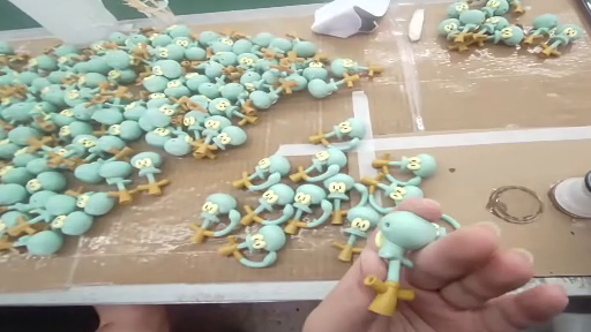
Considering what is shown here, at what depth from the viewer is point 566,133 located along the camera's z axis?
28.9 cm

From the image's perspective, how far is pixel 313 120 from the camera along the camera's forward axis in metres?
0.36

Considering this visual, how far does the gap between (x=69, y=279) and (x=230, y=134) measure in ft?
0.66

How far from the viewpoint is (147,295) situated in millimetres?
320

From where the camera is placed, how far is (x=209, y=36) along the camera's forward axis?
41.8cm

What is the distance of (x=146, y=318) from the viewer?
0.67m

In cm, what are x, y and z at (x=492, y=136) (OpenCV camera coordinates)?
(17.6, -3.6, 30.5)

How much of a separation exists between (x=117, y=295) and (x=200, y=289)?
0.07m

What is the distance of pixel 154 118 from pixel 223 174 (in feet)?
0.32

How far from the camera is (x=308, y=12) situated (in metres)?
0.43

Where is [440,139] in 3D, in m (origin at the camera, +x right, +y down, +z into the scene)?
(0.133, -0.032, 0.316)

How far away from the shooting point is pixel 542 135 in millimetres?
292

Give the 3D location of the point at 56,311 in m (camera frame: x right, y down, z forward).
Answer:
(-0.307, 0.247, 0.563)

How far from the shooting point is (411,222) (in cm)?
15.7

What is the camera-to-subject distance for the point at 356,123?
0.32 meters
